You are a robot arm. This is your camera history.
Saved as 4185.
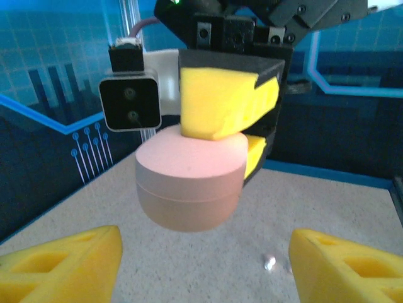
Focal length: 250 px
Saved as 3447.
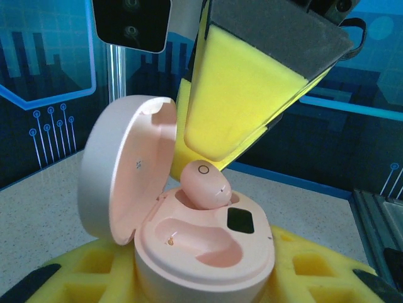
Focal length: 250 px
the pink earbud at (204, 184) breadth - 1.5 cm
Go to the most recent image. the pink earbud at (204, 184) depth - 8.4 cm
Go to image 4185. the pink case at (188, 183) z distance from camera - 7.3 cm
